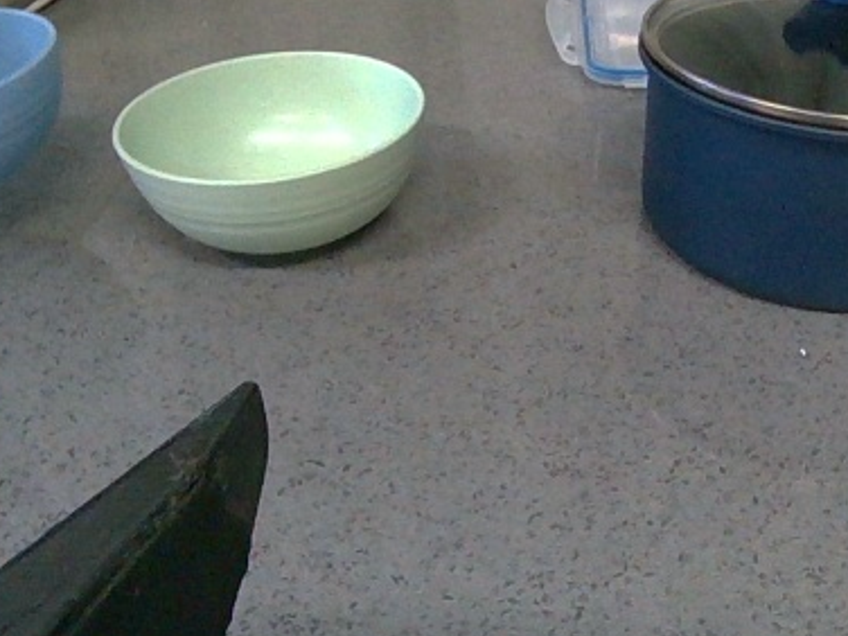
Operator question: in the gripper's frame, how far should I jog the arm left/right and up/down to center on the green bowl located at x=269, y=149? Left 14.8 cm / down 13.2 cm.
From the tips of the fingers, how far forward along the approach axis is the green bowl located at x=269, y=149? About 33.0 cm.
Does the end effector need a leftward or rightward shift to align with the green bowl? Left.
